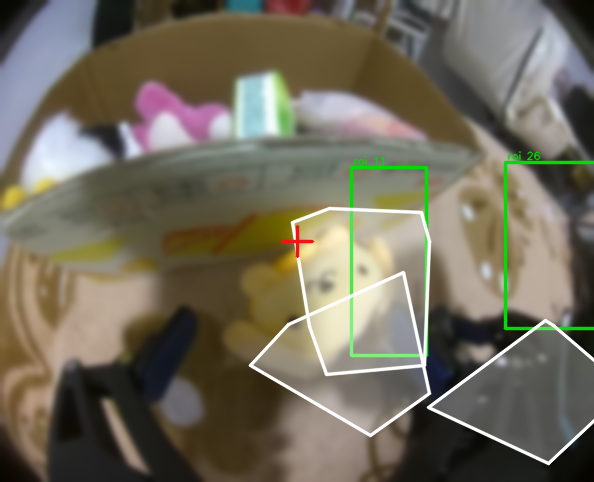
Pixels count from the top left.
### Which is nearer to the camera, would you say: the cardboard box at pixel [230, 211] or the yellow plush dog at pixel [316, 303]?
The closer one is the cardboard box.

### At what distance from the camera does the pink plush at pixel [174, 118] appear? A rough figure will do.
Estimated at 12 cm.

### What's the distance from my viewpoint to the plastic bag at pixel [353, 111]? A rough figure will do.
About 12 cm.

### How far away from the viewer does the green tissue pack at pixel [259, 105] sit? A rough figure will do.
I'd say 10 cm.

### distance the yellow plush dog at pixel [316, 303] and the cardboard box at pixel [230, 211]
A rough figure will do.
Just about 6 cm.

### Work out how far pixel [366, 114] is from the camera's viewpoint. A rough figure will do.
Around 12 cm.

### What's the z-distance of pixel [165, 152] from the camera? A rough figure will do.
It's about 4 cm away.

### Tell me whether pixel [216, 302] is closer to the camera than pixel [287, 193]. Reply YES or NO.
NO

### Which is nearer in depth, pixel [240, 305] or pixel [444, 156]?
It looks like pixel [444, 156] is nearer.

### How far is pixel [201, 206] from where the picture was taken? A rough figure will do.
Looks like 7 cm.

